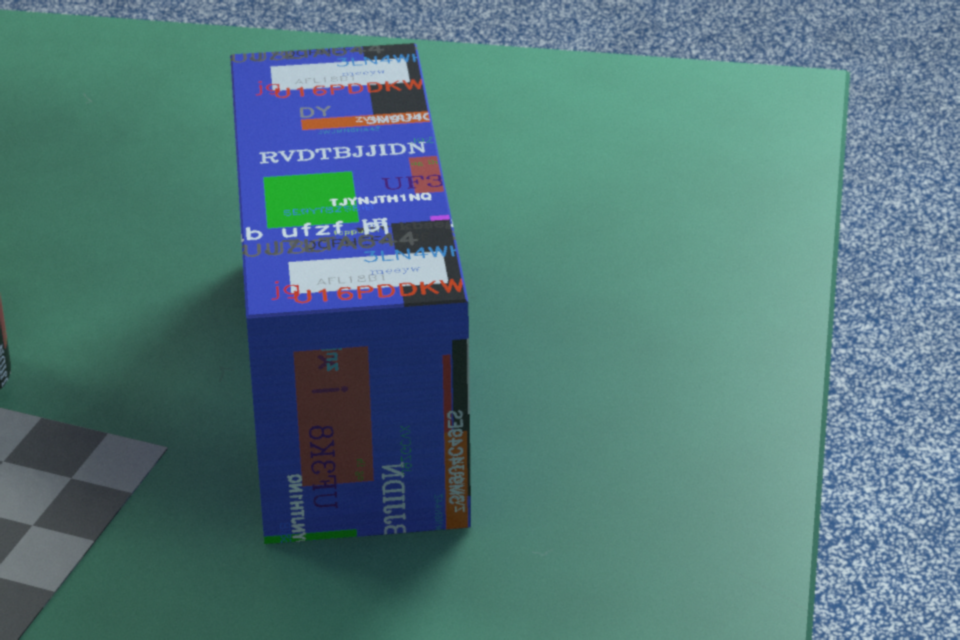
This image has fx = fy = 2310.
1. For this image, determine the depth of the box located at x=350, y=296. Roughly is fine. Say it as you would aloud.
seventy-one centimetres
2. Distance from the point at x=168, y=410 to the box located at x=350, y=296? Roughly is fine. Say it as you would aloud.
thirteen centimetres
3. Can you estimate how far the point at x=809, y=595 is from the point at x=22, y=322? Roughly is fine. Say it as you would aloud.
thirty-two centimetres
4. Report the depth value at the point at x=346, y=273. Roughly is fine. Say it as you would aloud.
seventy-two centimetres
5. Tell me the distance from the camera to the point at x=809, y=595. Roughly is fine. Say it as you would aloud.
seventy-three centimetres
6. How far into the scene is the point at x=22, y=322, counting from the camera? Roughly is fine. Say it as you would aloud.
eighty-six centimetres
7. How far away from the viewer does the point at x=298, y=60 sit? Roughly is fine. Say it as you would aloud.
eighty-four centimetres
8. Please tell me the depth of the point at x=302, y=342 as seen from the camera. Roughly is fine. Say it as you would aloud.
seventy-one centimetres
